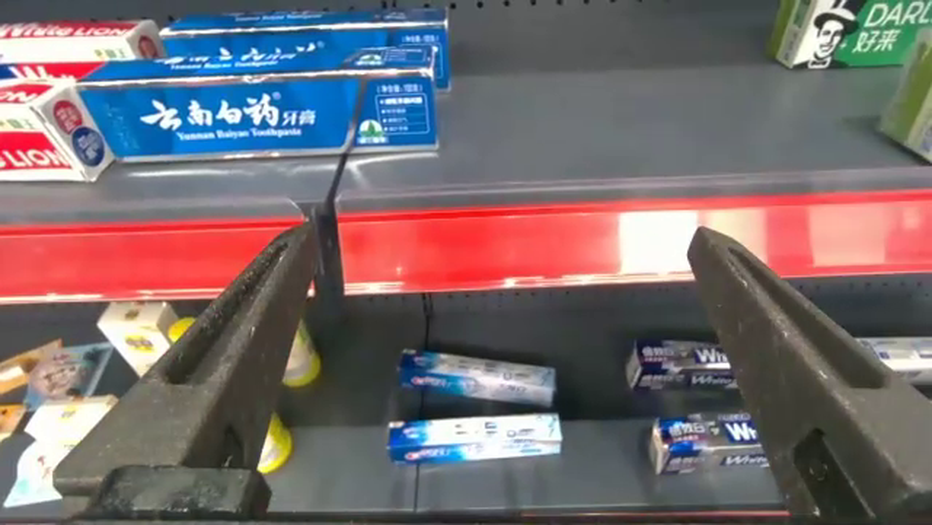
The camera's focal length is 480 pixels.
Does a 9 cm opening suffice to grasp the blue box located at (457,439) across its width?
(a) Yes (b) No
(a) Yes
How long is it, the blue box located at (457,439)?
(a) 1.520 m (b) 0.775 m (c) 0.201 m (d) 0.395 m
(c) 0.201 m
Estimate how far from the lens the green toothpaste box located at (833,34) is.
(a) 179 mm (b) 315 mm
(b) 315 mm
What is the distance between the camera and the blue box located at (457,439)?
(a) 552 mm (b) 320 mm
(a) 552 mm
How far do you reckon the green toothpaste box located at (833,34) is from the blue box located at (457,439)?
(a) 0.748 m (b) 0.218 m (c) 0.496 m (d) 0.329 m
(c) 0.496 m
